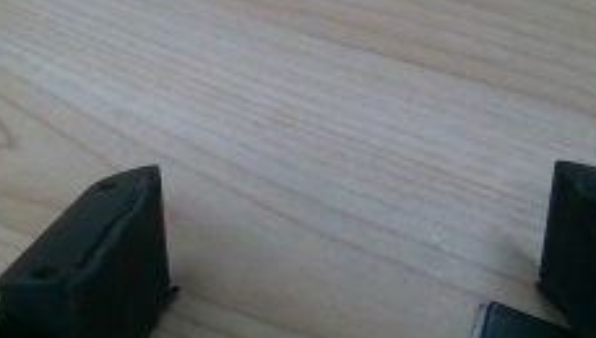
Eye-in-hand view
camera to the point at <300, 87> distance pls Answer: Maybe 12.8 cm.
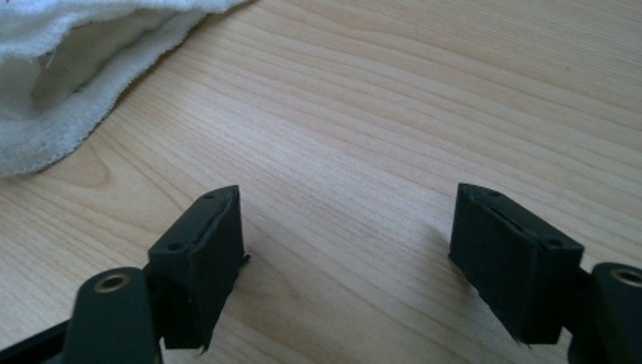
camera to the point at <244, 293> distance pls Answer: Maybe 10.1 cm.
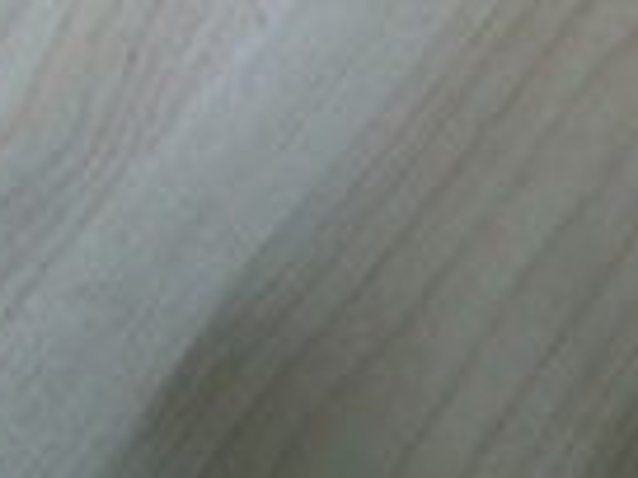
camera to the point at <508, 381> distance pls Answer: Maybe 12.0 cm.
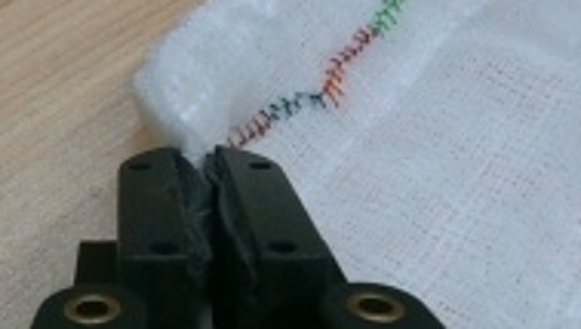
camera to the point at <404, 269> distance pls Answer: Maybe 12.5 cm.
